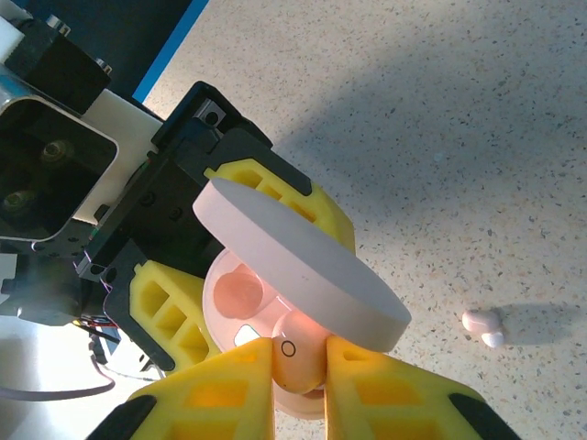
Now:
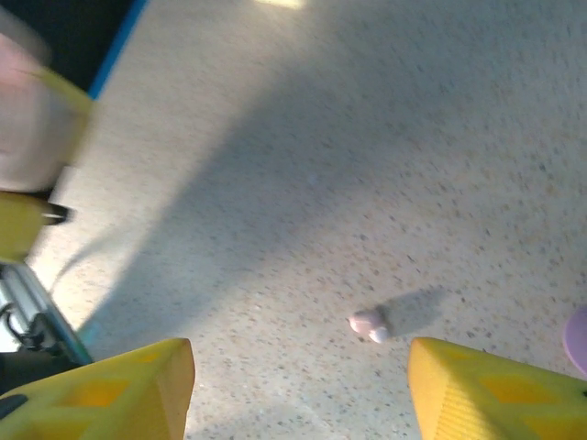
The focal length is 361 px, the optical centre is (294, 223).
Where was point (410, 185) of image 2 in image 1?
[562, 188]
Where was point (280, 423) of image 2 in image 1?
hidden
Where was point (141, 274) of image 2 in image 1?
hidden
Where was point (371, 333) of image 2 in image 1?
[485, 335]
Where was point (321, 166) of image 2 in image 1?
[453, 144]
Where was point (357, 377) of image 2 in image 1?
[455, 373]
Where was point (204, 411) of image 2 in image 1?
hidden
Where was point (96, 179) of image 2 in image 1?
hidden
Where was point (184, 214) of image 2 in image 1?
hidden
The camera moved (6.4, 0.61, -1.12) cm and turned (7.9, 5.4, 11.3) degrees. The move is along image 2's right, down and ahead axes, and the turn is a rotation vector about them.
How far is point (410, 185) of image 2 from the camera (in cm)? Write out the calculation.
In image 1: (562, 188)
Lens distortion: small
Corrected for the turn = (562, 188) rotated by (-7.9, -5.4, -11.3) degrees = (504, 193)
Shift in x = 504 − 410 = 94 px
Pixels from centre = 504 − 294 = 210 px
Depth = (focal length × move right − pixels from centre × move ahead) / shift = (361 × 6.4 − 210 × (-1.12)) / 94 = (2310.4 − (-235.2)) / 94 = 2545.6 / 94 = 27.1 cm
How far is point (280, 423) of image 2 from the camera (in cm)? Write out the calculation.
In image 1: hidden, so can't triangulate
Depth ≈ 26.7 cm
